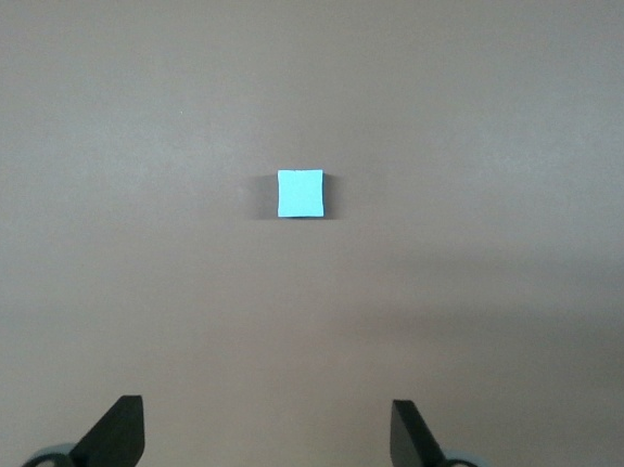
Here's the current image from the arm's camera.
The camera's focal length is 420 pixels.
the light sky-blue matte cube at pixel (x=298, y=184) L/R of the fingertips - Right
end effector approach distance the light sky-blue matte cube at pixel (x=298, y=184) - 39.8 cm
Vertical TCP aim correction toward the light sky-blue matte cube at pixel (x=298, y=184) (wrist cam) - Up
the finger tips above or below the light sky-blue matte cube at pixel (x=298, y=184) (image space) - Below
